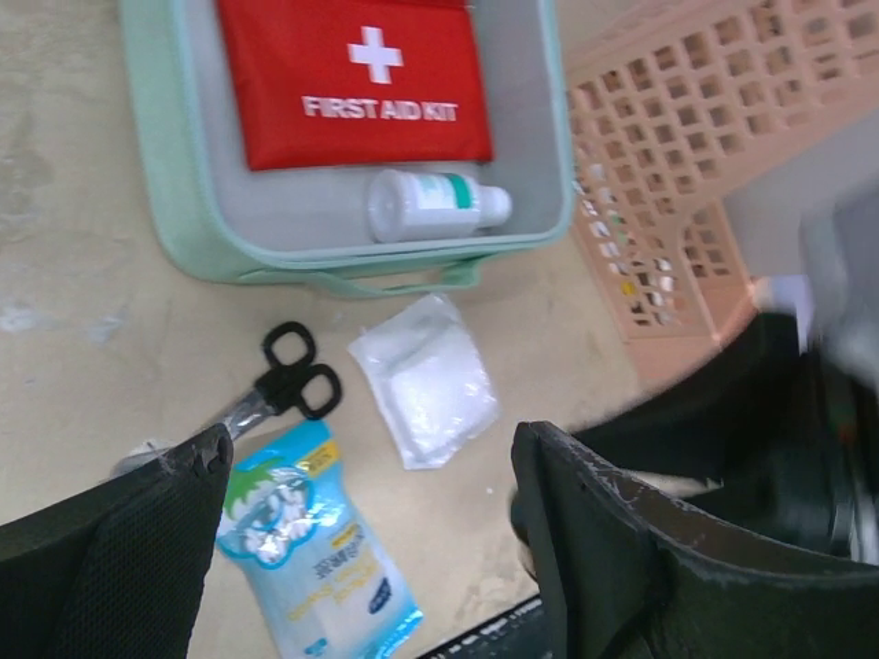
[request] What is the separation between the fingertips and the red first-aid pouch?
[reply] I estimate 29.2 cm.
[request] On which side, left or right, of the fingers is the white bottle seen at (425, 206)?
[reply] From what I can see, right.
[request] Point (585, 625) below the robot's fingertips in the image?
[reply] Yes.
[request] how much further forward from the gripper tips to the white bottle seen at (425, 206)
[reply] The white bottle seen at (425, 206): 21.9 cm.
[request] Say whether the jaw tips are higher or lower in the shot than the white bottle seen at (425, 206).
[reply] The jaw tips are lower in the shot.
